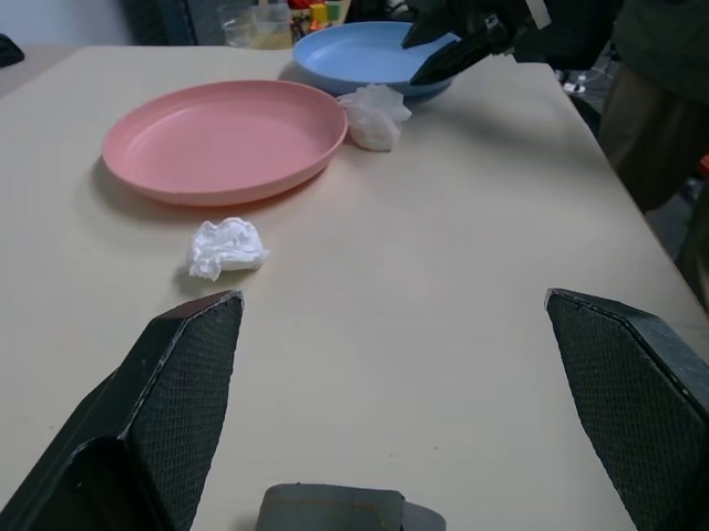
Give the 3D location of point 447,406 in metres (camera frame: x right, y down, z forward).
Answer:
(0.043, 0.064, 0.202)

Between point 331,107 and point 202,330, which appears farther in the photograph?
point 331,107

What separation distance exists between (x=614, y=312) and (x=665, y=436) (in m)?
0.022

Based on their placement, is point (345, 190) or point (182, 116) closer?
point (345, 190)

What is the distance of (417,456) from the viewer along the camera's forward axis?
0.186 meters

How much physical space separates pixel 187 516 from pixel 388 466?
13.0 centimetres

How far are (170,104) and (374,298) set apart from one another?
11.78 inches

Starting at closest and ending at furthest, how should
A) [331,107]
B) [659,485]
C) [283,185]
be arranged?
[659,485], [283,185], [331,107]

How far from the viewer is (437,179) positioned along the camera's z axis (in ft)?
1.136

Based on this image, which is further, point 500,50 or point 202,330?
point 500,50

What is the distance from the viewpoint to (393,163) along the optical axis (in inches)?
14.38

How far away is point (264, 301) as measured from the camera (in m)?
0.252

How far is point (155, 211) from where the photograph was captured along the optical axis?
0.320 metres

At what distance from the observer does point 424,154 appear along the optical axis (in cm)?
37.5

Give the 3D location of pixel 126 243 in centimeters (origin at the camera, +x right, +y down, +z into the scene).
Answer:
(-15.2, -1.6, 29.4)

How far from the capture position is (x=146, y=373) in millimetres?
64

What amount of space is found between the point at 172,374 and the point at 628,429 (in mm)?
73

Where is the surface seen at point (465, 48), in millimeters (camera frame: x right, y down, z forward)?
(99, -193, 385)

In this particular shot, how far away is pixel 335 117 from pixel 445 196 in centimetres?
13.1

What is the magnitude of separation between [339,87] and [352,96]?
0.063 metres

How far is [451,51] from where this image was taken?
0.391 m

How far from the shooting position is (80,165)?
37.1 cm

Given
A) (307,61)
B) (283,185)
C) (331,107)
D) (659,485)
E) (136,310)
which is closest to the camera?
(659,485)
